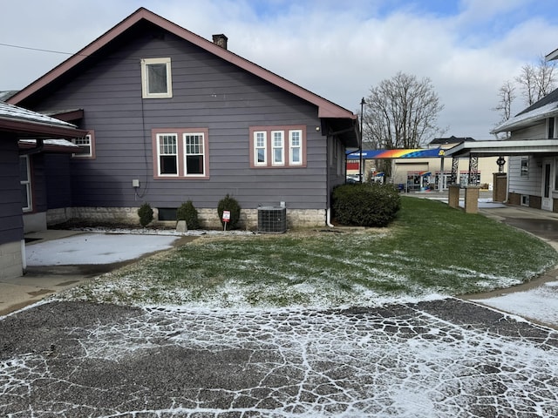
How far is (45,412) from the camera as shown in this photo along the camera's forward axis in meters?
3.05

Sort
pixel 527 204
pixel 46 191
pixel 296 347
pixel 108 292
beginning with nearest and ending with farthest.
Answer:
pixel 296 347, pixel 108 292, pixel 46 191, pixel 527 204

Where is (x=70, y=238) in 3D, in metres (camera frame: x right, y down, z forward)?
(-5.37, 0.75, 10.88)

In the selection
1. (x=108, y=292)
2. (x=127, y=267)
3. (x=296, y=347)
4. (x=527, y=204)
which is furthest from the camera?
(x=527, y=204)

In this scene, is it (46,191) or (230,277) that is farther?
(46,191)

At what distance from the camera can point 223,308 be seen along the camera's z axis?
17.7 feet

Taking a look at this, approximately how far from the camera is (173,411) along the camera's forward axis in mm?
3082

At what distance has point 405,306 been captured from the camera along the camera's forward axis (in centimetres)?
552

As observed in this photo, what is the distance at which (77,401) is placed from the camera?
3.21 m

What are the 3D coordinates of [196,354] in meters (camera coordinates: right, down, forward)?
(-0.79, 1.39, 4.04)

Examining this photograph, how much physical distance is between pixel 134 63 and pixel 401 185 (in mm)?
34416

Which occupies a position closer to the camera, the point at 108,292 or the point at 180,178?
the point at 108,292

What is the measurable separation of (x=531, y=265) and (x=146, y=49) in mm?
11568

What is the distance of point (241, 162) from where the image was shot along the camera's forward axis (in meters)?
12.6

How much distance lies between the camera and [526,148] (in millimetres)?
16484

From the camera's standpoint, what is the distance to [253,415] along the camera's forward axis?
3031 mm

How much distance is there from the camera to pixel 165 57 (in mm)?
12656

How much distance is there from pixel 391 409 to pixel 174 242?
313 inches

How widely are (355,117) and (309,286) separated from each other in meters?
6.31

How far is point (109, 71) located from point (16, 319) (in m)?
10.0

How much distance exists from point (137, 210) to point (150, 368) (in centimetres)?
1006

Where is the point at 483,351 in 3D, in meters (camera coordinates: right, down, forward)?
(1.99, 1.39, 4.12)

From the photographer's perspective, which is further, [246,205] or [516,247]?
[246,205]
